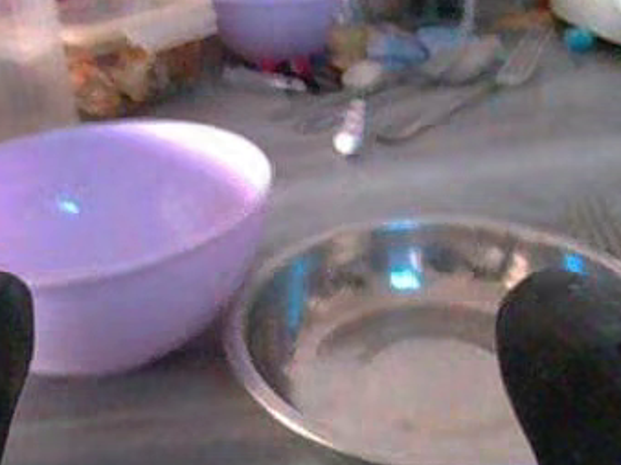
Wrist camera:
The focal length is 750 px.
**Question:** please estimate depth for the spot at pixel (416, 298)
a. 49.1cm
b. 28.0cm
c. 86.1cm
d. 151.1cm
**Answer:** b.

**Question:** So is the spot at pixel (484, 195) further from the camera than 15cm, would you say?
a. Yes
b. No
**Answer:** a.

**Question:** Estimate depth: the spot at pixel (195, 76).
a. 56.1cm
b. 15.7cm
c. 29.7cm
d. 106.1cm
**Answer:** a.

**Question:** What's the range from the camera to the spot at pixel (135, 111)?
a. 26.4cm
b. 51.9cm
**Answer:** b.

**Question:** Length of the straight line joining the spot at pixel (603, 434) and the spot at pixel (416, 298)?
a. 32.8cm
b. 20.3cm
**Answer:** b.

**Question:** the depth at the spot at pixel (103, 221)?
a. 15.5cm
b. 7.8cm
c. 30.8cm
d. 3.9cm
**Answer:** c.

